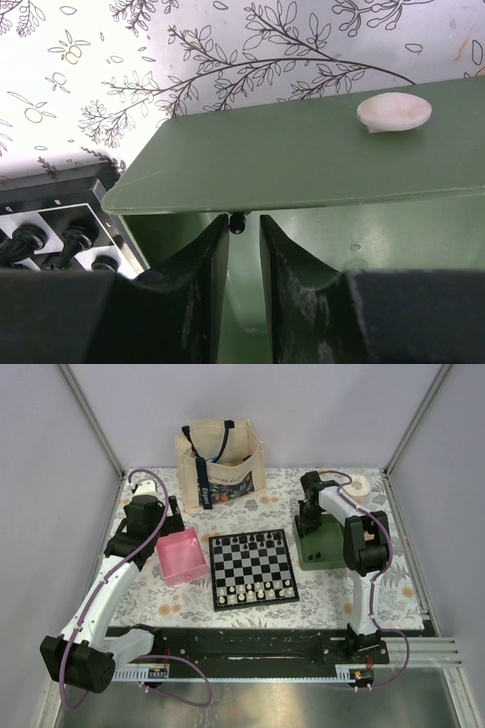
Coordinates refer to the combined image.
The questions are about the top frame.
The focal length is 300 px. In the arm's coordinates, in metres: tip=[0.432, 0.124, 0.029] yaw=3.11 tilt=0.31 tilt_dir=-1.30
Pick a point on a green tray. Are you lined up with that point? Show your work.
Green tray: pixel (303, 152)
Going straight down, the gripper lands at: (241, 224)
Offset right in the image ≈ 0.023 m
Offset up in the image ≈ 0.054 m
Image right, in the arm's axes = (cos(yaw), sin(yaw)) = (cos(3.11), sin(3.11)) = (-1.000, 0.032)
Image up, in the arm's axes = (-sin(yaw), cos(yaw)) = (-0.032, -1.000)
Move = offset right × image right + offset up × image up = 0.023 × (-1.000, 0.032) + 0.054 × (-0.032, -1.000) = (-0.025, -0.053) m
New position = tip + move = (0.432, 0.124) + (-0.025, -0.053) = (0.407, 0.071) m
Length of the move = √((-0.025)² + (-0.053)²) = 0.059 m
Lined up (within 0.02 m)? 0.059 ≥ 0.02, so no
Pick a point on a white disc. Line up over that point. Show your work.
White disc: pixel (394, 111)
Going straight down, the gripper lands at: (241, 224)
Offset right in the image ≈ 0.049 m
Offset up in the image ≈ 0.068 m
Image right, in the arm's axes = (cos(yaw), sin(yaw)) = (cos(3.11), sin(3.11)) = (-1.000, 0.032)
Image up, in the arm's axes = (-sin(yaw), cos(yaw)) = (-0.032, -1.000)
Move = offset right × image right + offset up × image up = 0.049 × (-1.000, 0.032) + 0.068 × (-0.032, -1.000) = (-0.051, -0.066) m
New position = tip + move = (0.432, 0.124) + (-0.051, -0.066) = (0.381, 0.058) m
Length of the move = √((-0.051)² + (-0.066)²) = 0.083 m
Lined up before moving (within 0.02 m)? 0.083 ≥ 0.02, so no
